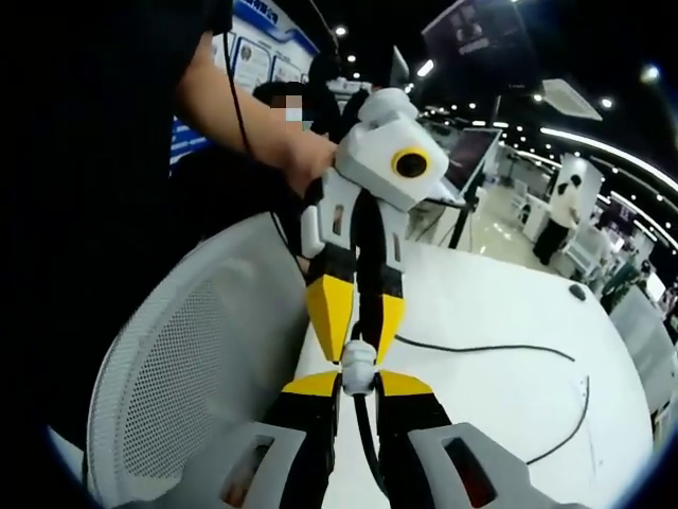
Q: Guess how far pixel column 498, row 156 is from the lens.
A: The distance between the camera and pixel column 498, row 156 comes out to 431.3 cm.
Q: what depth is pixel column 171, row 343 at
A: The camera is separated from pixel column 171, row 343 by 16.2 cm.
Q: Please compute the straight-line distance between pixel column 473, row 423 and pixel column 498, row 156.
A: Going straight from pixel column 473, row 423 to pixel column 498, row 156 covers 623.7 cm.
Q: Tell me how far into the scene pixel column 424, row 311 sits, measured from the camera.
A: Along the camera's viewing axis, pixel column 424, row 311 is 40.3 cm out.
